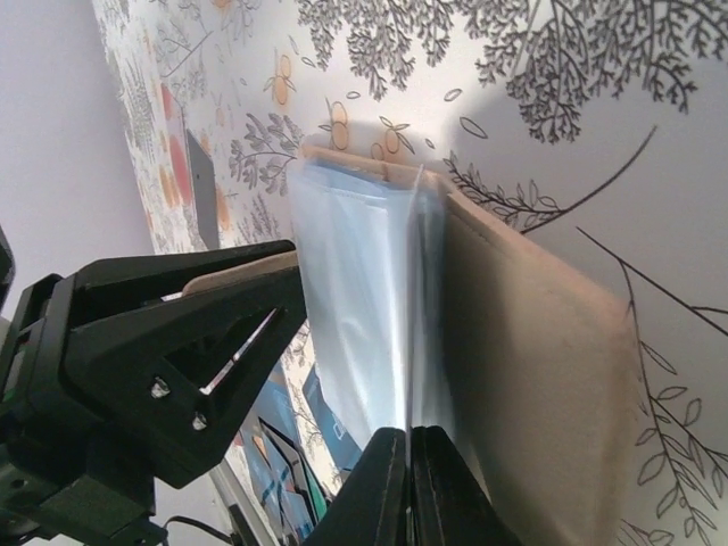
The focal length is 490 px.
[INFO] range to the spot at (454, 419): 13 cm.
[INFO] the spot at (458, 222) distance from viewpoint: 12 cm.
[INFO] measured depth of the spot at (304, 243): 17 cm.
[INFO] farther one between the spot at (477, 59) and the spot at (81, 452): The spot at (81, 452).
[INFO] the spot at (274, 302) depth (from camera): 18 cm.
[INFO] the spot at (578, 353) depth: 9 cm.
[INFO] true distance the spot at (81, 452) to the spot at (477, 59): 15 cm.
